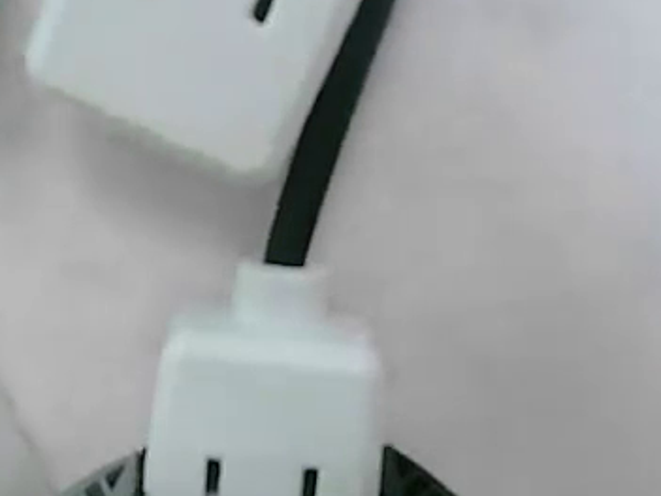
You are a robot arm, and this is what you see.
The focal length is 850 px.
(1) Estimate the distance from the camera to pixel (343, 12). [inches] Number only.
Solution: 3.7
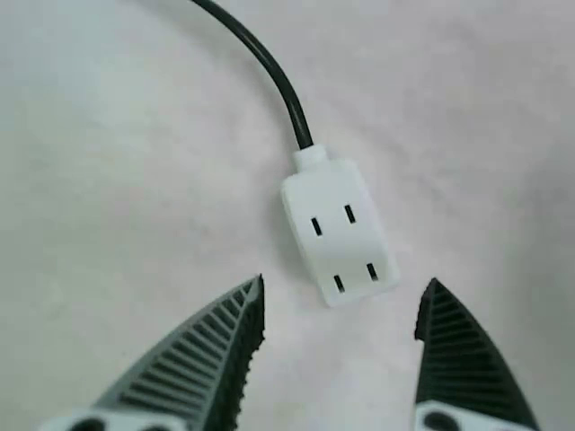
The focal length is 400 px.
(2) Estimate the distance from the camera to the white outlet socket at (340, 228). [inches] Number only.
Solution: 5.4
